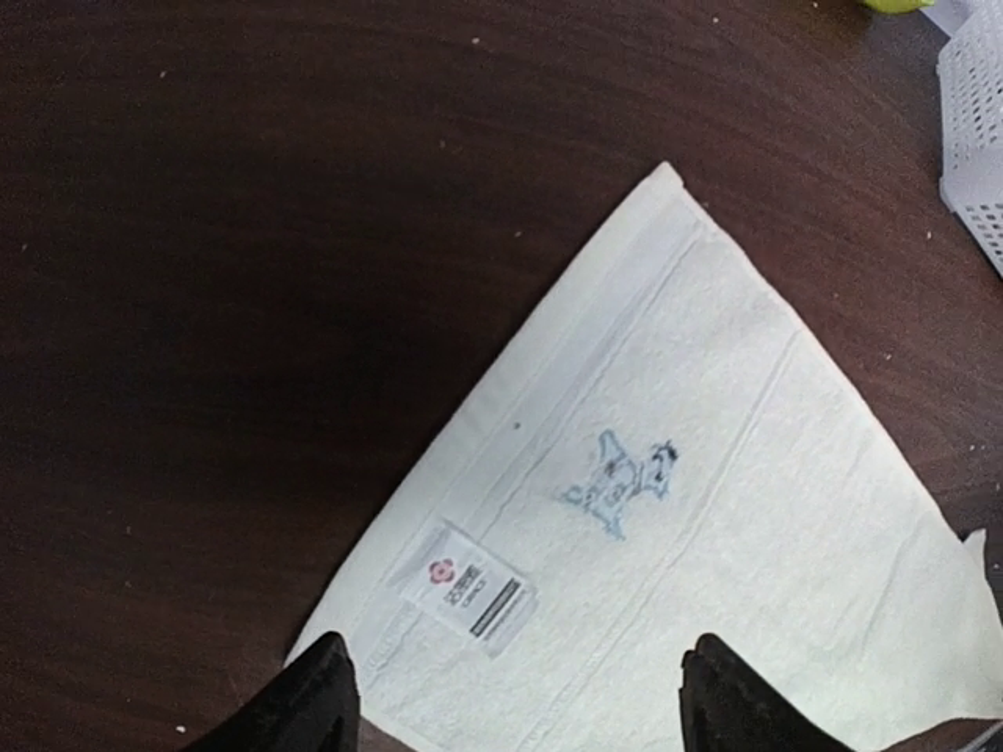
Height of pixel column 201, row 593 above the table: 0.0 centimetres
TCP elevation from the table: 8.6 centimetres
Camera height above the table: 17.8 centimetres
